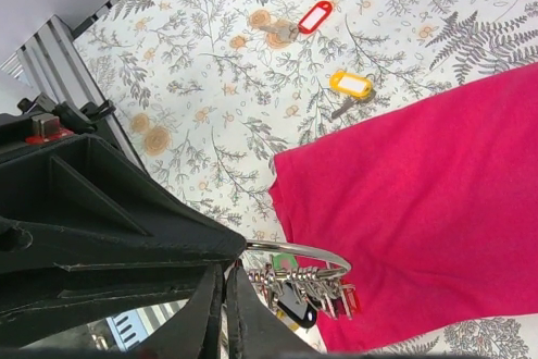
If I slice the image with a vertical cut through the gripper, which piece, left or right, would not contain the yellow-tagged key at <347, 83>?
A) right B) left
B
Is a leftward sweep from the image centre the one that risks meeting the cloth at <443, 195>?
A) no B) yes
A
